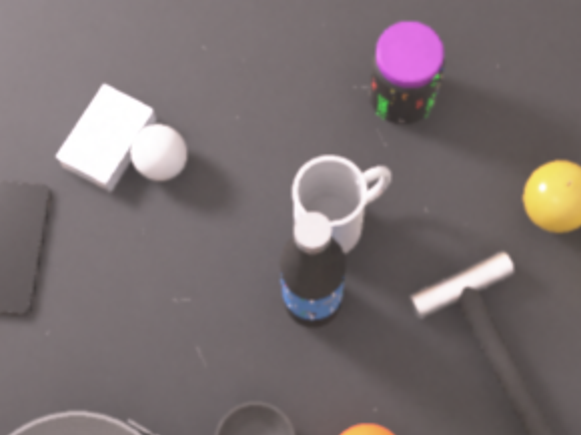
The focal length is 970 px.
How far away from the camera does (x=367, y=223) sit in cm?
103.5

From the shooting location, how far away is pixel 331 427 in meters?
0.964

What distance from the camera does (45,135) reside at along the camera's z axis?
107.6 centimetres

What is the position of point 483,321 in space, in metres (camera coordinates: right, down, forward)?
(0.197, 0.106, 0.971)

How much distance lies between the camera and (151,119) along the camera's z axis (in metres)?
1.063

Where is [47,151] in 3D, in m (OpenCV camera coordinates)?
(-0.261, -0.069, 1.070)

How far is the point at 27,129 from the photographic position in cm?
107.9

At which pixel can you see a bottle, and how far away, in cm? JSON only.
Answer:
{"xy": [313, 273], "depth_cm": 84.4}

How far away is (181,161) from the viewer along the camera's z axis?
102.4 cm

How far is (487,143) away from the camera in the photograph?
1.063m

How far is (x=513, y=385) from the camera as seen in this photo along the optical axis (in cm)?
94.9

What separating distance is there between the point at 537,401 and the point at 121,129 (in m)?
0.521
